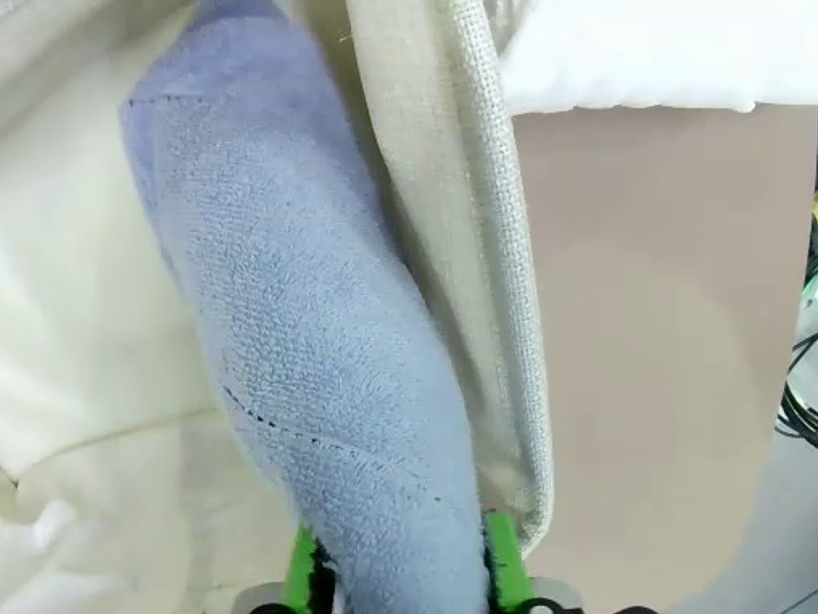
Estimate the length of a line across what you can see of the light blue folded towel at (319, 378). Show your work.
Physical span ≈ 5.3 cm
Endpoints: (231, 415), (436, 330)
Apparent span = sqrt((436 - 231)^2 + (415 - 330)^2) = 222 px
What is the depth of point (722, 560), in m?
0.523
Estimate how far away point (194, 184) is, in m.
0.147
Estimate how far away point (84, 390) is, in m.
0.265
